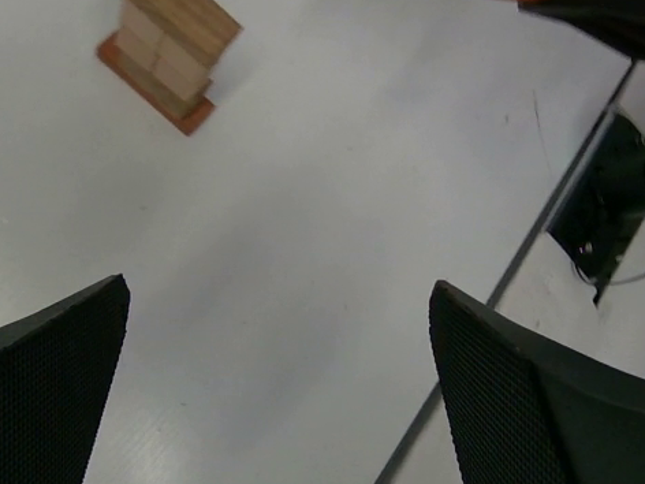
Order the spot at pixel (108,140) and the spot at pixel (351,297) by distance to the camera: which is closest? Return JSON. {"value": "spot at pixel (108,140)"}
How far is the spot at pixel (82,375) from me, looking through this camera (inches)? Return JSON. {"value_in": 4.6}
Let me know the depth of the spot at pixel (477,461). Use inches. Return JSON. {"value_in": 4.3}
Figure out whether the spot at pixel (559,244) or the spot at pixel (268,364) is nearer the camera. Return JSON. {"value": "spot at pixel (268,364)"}
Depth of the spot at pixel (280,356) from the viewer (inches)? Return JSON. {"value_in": 16.4}
